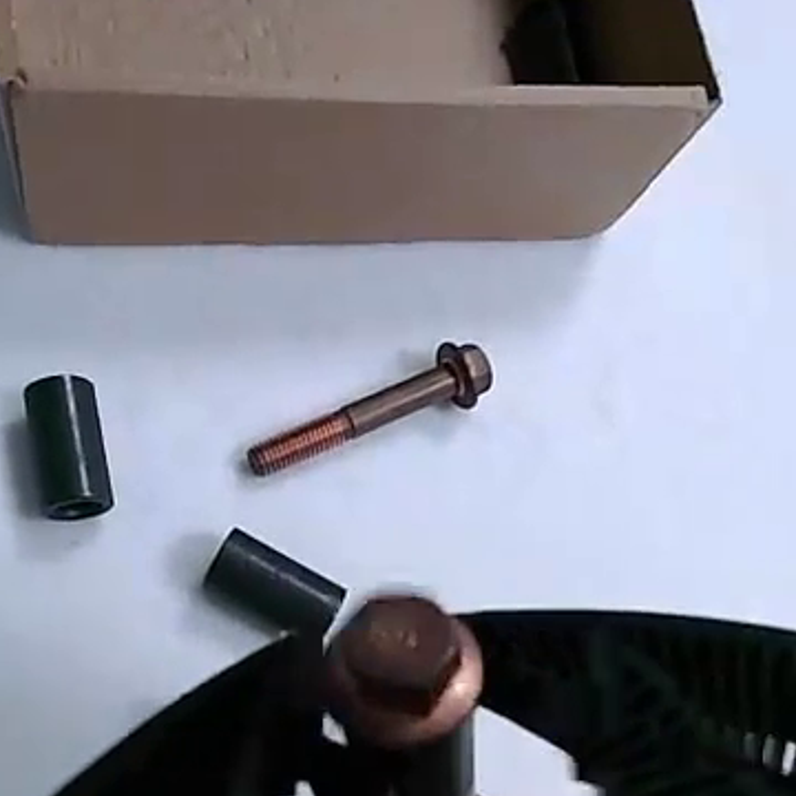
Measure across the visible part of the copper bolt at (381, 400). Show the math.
Actual span ≈ 6.5 cm
Opposite edges: (274, 435), (489, 365)
Apparent span = √((489 - 274)² + (435 - 365)²) = 226 px
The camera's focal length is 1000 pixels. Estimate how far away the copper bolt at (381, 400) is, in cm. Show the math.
Distance from the camera = focal length × actual span / apparent span = 1000 × 6.5 / 226 = 28.8 cm
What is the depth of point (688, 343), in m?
0.332
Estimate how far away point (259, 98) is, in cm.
24.1
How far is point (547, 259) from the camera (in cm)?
32.9
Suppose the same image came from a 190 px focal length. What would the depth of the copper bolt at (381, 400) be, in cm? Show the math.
Distance from the camera = focal length × actual span / apparent span = 190 × 6.5 / 226 = 5.5 cm
